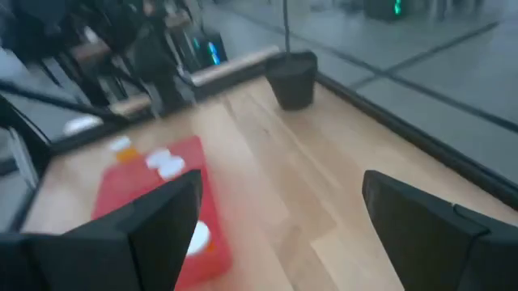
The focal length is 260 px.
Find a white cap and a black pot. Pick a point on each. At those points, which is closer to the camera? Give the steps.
White cap: pixel (200, 239), depth: about 31.7 cm
Black pot: pixel (290, 71), depth: about 56.1 cm
Depths: 31.7 < 56.1
Answer: white cap
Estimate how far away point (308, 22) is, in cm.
365.6
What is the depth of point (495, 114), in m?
1.59
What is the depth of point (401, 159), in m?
0.43
